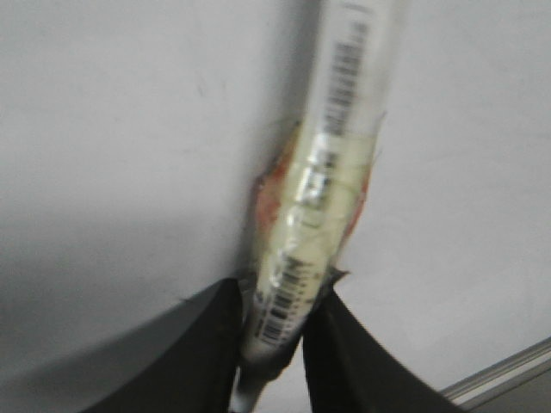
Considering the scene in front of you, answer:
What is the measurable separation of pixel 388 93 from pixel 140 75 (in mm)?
62

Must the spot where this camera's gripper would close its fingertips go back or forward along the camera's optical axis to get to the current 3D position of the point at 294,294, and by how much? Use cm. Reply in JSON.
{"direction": "back", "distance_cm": 2.1}

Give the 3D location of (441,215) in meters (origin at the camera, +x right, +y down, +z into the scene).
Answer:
(0.054, 0.009, 0.140)

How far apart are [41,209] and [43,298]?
0.078 ft

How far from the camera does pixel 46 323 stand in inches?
4.17

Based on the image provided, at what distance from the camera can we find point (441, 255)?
0.150 meters

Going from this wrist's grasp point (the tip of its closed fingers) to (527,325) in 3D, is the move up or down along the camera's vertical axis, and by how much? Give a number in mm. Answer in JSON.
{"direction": "down", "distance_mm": 30}

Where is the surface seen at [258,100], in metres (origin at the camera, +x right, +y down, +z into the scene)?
(-0.004, -0.021, 0.100)

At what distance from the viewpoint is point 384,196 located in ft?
0.418

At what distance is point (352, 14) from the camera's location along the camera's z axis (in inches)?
3.09

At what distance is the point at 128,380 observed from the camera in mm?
68

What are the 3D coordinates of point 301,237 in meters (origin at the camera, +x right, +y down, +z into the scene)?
(0.005, 0.010, 0.090)

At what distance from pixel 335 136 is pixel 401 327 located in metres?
0.104

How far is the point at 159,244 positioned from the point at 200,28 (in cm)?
5.3

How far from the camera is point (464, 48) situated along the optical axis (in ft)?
0.374

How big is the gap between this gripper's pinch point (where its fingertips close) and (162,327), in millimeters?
32

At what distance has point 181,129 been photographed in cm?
9.7

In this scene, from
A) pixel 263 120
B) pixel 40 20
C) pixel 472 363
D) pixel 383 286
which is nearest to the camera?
pixel 40 20

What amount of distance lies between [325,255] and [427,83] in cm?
5.7

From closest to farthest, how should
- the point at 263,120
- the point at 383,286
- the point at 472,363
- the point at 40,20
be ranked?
1. the point at 40,20
2. the point at 263,120
3. the point at 383,286
4. the point at 472,363

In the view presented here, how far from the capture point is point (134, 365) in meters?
0.072

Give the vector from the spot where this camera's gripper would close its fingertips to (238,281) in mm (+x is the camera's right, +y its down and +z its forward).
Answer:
(-10, -7, 3)

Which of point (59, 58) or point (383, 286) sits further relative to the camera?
point (383, 286)

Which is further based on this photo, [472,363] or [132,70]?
[472,363]

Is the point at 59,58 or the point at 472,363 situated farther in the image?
the point at 472,363

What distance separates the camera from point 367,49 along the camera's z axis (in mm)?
80
